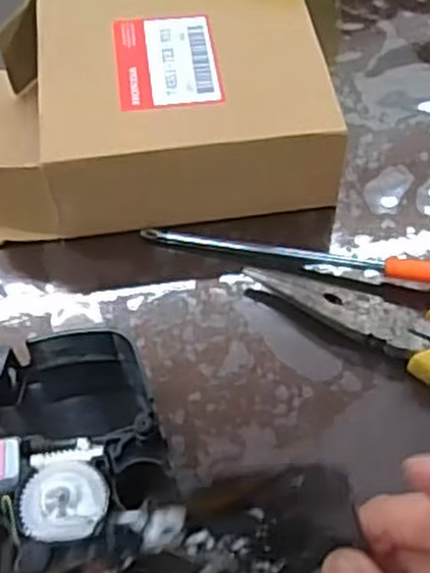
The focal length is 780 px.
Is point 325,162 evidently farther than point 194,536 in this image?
Yes

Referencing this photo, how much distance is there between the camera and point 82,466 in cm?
31.7

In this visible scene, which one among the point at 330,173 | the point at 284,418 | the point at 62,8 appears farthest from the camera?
the point at 62,8

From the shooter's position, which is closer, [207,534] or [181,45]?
[207,534]

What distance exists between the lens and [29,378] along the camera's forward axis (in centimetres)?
35.4

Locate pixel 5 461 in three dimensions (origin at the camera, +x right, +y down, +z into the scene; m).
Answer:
(-0.082, 0.069, 0.314)

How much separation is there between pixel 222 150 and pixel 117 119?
0.174ft

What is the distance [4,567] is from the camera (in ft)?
0.964

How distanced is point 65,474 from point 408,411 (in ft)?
0.489

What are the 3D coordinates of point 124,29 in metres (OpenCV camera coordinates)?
(-0.047, -0.137, 0.415)

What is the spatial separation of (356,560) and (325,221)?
0.203 metres

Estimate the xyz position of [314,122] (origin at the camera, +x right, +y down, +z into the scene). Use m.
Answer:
(0.047, -0.078, 0.364)

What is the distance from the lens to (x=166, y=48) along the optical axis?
40.7cm

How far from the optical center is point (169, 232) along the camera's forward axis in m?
0.396

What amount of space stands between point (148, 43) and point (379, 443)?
9.24 inches

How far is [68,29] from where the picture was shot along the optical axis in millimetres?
414

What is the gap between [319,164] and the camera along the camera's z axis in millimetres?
374

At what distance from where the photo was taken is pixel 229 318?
0.374 m

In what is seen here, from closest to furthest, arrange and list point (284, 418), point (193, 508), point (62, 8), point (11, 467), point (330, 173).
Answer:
point (193, 508)
point (11, 467)
point (284, 418)
point (330, 173)
point (62, 8)

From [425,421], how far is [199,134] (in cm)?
16.7

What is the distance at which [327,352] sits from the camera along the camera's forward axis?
36.6 cm

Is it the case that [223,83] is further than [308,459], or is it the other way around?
[223,83]

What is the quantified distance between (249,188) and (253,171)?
0.011 metres
